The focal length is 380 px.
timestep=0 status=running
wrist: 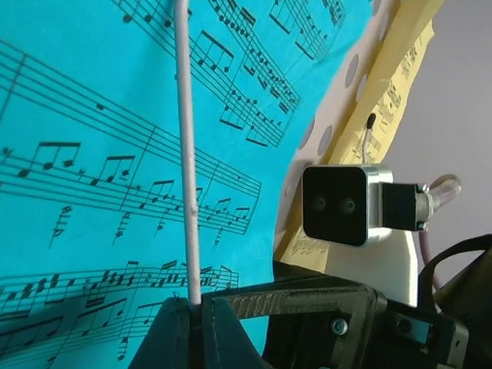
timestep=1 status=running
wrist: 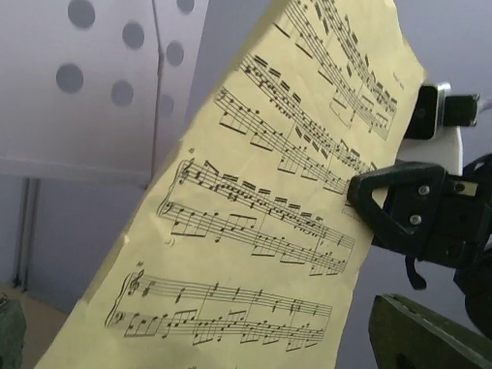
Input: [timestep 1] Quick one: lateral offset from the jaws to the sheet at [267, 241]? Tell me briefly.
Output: Around 36 mm to the right.
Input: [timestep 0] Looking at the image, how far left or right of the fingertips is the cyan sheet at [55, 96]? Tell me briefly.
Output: 23 mm to the left.
